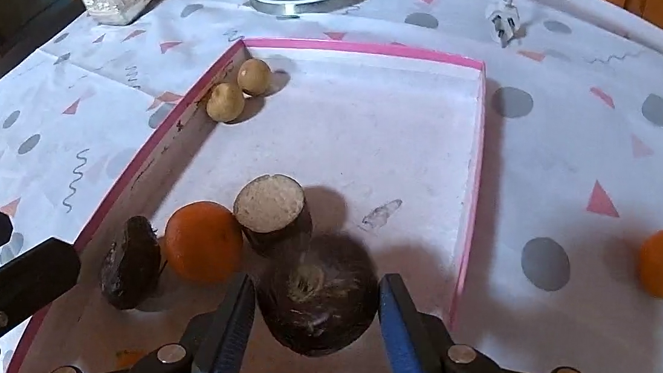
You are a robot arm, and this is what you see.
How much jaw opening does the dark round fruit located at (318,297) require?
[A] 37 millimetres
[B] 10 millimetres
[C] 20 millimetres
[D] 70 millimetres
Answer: [A] 37 millimetres
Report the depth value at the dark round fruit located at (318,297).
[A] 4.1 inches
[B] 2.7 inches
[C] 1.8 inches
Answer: [A] 4.1 inches
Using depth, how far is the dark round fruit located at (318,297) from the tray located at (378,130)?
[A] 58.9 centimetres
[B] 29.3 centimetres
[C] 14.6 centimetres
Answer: [C] 14.6 centimetres
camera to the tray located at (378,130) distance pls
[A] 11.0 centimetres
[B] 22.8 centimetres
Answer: [B] 22.8 centimetres
